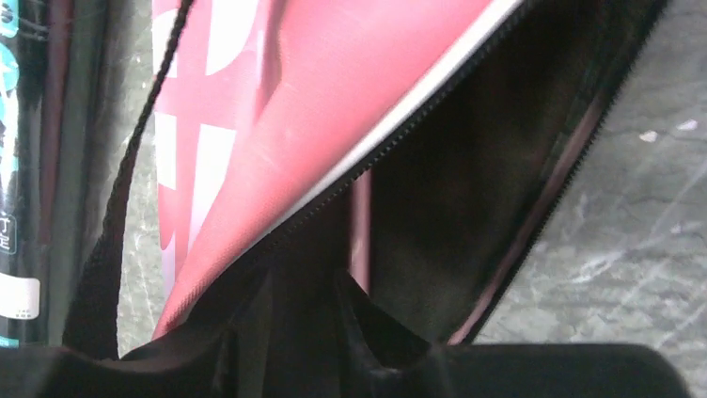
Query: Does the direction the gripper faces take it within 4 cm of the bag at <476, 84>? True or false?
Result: false
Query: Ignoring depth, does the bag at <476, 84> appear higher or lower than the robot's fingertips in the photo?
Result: higher
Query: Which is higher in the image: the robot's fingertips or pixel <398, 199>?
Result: pixel <398, 199>
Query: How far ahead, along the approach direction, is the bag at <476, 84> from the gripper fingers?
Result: 61 mm
